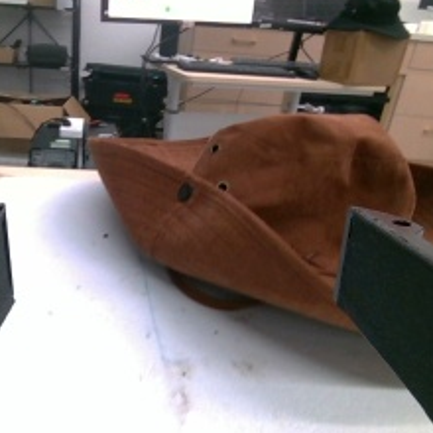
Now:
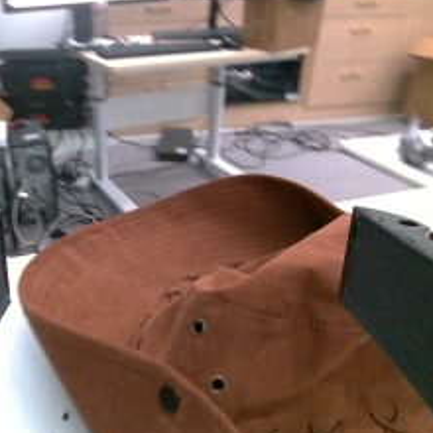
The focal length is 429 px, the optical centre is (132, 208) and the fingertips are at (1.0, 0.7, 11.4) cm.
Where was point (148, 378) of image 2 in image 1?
[173, 181]
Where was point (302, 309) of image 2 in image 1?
[294, 146]
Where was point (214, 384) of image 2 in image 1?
[220, 186]
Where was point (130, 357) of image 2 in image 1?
[162, 164]
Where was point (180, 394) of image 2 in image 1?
[193, 186]
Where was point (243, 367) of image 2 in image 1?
[243, 178]
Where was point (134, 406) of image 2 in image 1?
[159, 201]
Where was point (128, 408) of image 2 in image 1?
[155, 202]
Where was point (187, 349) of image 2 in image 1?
[205, 162]
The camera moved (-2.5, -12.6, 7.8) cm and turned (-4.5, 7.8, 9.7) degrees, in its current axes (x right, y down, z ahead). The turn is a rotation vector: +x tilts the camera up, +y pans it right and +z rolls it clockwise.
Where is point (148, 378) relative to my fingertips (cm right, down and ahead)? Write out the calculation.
In image 1: (173, 181)
Lens distortion: small
With the camera's turn undone = (173, 181) rotated by (4.5, -7.8, -9.7) degrees = (107, 146)
Shift in y = 146 - 378 = -232 px
Pixels from centre = 146 - 208 = -62 px
Depth = (focal length * move down - pixels from centre * move ahead) / shift = (429 * (-12.6) - (-62) * 7.8) / (-232) = (-5405.4 - (-483.6)) / (-232) = -4921.8 / (-232) = 21.2 cm
Right of the camera = (x - centre x) * depth / focal length = (148 - 132) * 21.2 / 429 = 0.8 cm
Down from the camera = (y - centre y) * depth / focal length = (378 - 208) * 21.2 / 429 = 8.4 cm
Offset = (right, down, depth) - fingertips = (0.8, 8.4, 21.2) - (1.0, 0.7, 11.4) = (-0.2, 7.7, 9.8) cm
Between the fingers? no
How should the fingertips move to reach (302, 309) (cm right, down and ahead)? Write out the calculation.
In image 1: (294, 146)
Lens distortion: small
With the camera's turn undone = (294, 146) rotated by (4.5, -7.8, -9.7) degrees = (217, 93)
Shift in y = 93 - 309 = -216 px
Pixels from centre = 93 - 208 = -115 px
Depth = (focal length * move down - pixels from centre * move ahead) / shift = (429 * (-12.6) - (-115) * 7.8) / (-216) = (-5405.4 - (-897)) / (-216) = -4508.4 / (-216) = 20.9 cm
Right of the camera = (x - centre x) * depth / focal length = (302 - 132) * 20.9 / 429 = 8.3 cm
Down from the camera = (y - centre y) * depth / focal length = (309 - 208) * 20.9 / 429 = 4.9 cm
Offset = (right, down, depth) - fingertips = (8.3, 4.9, 20.9) - (1.0, 0.7, 11.4) = (7.3, 4.2, 9.5) cm
Between the fingers? no
